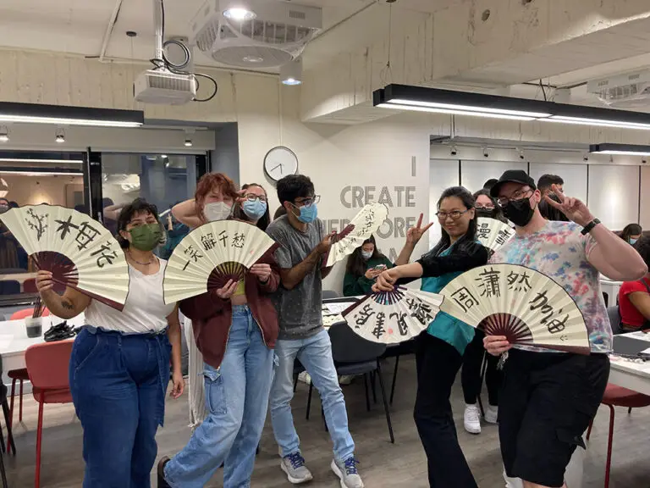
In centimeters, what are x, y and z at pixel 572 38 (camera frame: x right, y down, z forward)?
(137, -113, 272)

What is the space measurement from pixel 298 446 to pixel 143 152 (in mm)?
3817

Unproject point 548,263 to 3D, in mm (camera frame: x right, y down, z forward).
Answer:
(865, 77, 1904)

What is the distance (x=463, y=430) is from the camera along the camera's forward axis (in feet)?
11.8

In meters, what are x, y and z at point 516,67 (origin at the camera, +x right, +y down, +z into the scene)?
(1.29, -1.19, 3.31)

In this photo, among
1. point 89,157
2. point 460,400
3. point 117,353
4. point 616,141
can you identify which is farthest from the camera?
point 616,141

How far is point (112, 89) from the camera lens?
184 inches

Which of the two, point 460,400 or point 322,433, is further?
point 460,400

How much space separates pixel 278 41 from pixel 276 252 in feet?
4.06

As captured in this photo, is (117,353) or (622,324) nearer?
(117,353)

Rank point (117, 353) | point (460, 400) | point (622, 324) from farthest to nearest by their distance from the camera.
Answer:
point (460, 400)
point (622, 324)
point (117, 353)

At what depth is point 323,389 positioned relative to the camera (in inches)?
112

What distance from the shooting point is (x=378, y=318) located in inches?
96.0

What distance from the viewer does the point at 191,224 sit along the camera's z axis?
8.97 feet

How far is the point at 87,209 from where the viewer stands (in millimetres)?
5277

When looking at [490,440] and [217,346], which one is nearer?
[217,346]

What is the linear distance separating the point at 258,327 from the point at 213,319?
220mm

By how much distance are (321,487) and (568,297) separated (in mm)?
1862

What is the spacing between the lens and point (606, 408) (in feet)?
13.2

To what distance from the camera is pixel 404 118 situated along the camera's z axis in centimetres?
606

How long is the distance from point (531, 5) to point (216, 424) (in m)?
2.90

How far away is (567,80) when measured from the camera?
565cm

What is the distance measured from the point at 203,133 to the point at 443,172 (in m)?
3.59
